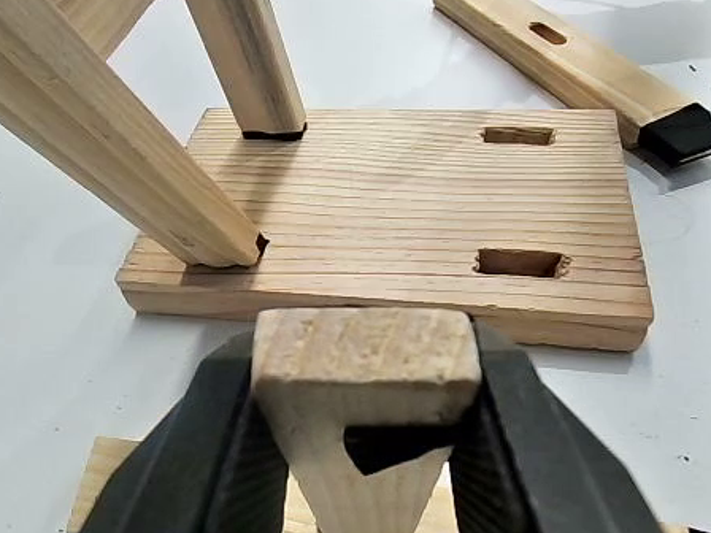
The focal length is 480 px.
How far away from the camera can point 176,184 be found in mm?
173

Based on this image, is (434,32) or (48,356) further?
(434,32)

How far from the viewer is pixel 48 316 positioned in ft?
0.75

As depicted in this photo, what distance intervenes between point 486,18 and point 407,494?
0.32 meters

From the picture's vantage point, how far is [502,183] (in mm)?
236

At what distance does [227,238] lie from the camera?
200 millimetres

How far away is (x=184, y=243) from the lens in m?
0.20

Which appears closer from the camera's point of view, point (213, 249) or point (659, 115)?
point (213, 249)

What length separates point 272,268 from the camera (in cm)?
21.7

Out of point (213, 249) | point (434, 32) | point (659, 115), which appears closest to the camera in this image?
point (213, 249)

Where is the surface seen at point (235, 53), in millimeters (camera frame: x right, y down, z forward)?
(-60, -106, 249)

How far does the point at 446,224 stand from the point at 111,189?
138mm

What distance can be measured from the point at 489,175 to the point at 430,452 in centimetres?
18.7

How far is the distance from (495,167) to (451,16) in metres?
0.17

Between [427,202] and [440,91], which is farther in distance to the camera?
[440,91]

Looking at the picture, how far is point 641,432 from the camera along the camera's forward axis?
0.17 m

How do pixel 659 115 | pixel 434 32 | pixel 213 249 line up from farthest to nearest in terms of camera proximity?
pixel 434 32
pixel 659 115
pixel 213 249

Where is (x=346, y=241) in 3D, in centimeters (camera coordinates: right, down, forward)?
(-0.4, -1.1, 22.3)

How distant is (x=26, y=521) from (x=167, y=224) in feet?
0.40

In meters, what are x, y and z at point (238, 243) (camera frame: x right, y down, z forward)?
(-0.050, -0.010, 0.207)

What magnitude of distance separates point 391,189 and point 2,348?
19.8 centimetres

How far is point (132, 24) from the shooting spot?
17.3 cm

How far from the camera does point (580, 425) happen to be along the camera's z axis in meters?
0.06
